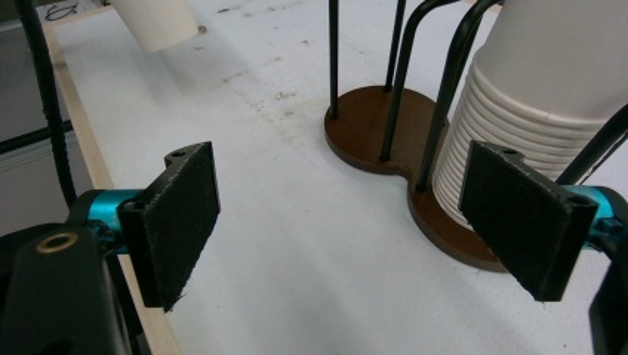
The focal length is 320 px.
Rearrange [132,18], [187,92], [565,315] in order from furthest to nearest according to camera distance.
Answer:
[187,92] > [132,18] > [565,315]

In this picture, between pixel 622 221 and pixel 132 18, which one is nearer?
pixel 622 221

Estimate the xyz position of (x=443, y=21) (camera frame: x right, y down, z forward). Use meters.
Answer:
(0.172, -0.207, 0.425)

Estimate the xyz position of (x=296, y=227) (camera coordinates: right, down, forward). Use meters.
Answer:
(-0.012, 0.036, 0.228)

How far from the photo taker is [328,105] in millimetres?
318

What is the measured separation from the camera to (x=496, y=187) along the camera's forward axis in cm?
9.1

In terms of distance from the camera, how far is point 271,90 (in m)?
0.340

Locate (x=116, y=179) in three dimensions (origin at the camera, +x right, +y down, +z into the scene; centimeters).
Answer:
(-16.6, 0.2, 26.9)

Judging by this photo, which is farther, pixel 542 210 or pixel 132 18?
pixel 132 18

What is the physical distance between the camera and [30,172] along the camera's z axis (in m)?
1.209

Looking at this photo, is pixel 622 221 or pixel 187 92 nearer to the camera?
pixel 622 221

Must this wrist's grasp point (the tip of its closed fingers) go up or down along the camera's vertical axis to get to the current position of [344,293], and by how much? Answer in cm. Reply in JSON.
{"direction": "down", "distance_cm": 6.5}

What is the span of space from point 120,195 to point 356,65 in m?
0.324

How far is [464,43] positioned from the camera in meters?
0.149

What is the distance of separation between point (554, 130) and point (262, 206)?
18.1 cm

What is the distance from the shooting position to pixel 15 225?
1.048m

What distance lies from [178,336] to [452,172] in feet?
0.619

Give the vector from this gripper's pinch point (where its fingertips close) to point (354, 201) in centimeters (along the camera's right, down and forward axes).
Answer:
(2.2, 1.2, 12.7)

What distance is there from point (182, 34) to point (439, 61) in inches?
10.55

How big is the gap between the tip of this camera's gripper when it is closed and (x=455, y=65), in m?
0.096

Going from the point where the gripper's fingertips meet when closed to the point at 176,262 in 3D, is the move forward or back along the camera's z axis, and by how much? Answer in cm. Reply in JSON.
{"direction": "back", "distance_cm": 3.3}

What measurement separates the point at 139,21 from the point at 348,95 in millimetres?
191

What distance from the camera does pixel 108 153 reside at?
292 millimetres

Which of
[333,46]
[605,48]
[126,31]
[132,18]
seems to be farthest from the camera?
[126,31]

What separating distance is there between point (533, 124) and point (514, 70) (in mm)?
25

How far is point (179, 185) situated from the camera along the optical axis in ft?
0.272

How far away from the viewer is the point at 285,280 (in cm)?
20.3
